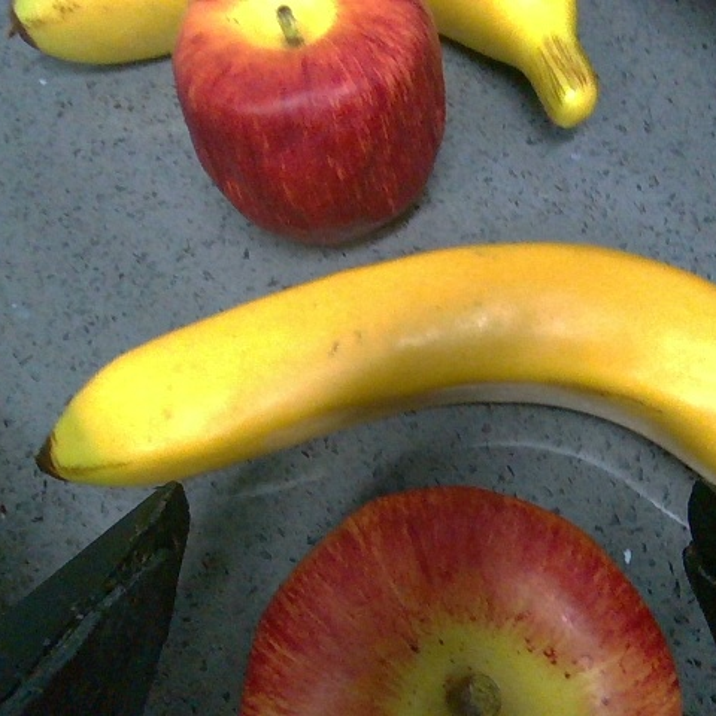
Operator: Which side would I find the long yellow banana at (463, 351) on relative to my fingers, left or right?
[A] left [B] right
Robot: B
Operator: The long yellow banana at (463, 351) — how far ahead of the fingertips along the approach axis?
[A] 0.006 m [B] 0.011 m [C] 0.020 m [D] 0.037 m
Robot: D
